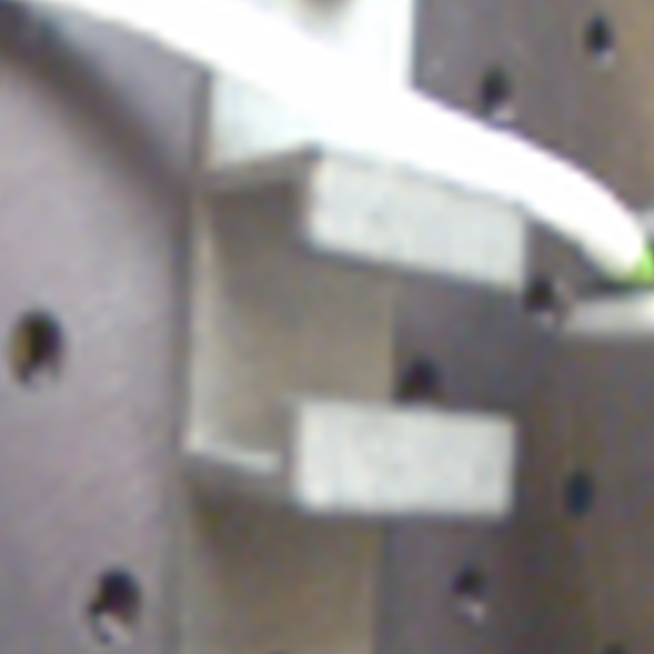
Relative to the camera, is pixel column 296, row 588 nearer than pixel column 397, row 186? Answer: No
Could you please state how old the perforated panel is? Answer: The age of the perforated panel cannot be determined from the photo.
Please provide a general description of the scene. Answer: The blurry photo shows a pale grey, bracket-like structure with two projecting blocks in front of dark grey surfaces dotted with holes. A bright white curved band crosses the upper part of the view, and a small patch of green is visible at the right edge.
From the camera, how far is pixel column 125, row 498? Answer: 12.2 cm
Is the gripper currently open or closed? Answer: It cannot be determined whether the gripper is open or closed, as no gripper jaws can be clearly identified in the photo.
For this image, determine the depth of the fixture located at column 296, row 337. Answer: 13.0 cm
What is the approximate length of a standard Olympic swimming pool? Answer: 50 metres.
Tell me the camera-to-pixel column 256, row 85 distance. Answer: 11.7 cm
